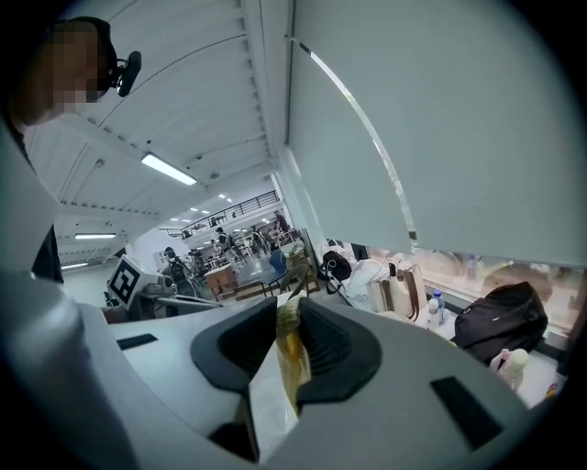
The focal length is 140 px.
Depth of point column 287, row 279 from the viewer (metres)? approx. 1.650 metres
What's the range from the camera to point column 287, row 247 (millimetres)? approx. 2456 millimetres
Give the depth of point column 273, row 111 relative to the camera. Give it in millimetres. approx. 1535 millimetres
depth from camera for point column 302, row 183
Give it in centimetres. approx. 232.2 centimetres
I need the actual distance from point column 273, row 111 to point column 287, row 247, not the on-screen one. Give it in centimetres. approx. 212.4 centimetres
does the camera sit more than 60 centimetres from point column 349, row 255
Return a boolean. true
